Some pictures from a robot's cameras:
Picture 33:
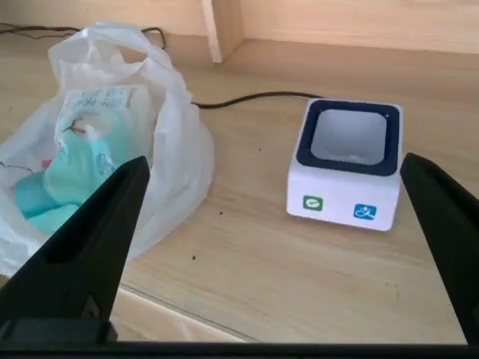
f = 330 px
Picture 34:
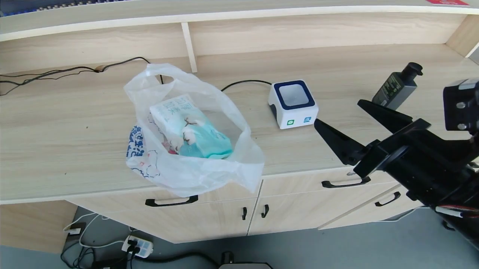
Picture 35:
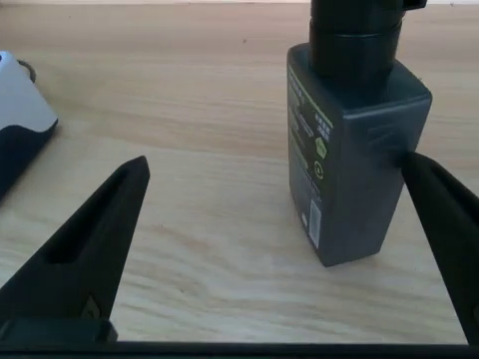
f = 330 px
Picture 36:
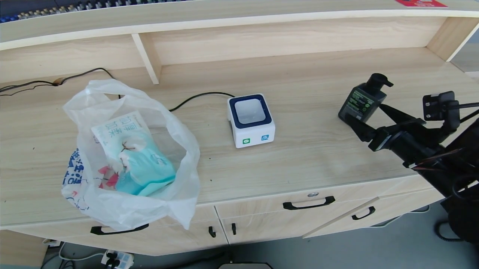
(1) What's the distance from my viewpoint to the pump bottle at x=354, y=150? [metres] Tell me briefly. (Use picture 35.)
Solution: Maybe 0.107 m.
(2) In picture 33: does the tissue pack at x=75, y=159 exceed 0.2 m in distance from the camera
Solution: Yes
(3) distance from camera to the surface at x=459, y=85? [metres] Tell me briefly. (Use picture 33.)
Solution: Depth: 0.444 m.
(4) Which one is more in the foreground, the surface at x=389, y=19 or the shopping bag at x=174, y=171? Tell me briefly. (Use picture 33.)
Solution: Going with the shopping bag at x=174, y=171.
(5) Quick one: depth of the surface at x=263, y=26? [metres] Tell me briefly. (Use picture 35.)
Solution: I'd say 0.379 m.
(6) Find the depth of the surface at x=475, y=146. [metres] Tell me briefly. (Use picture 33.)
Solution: Maybe 0.358 m.
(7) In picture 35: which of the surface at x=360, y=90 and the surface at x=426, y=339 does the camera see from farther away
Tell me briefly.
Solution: Looks like the surface at x=426, y=339.
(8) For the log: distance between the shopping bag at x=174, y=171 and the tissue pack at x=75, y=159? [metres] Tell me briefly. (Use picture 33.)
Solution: My estimate is 0.091 m.
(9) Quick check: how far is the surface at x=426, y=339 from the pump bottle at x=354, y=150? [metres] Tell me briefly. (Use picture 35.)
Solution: Approximately 0.099 m.
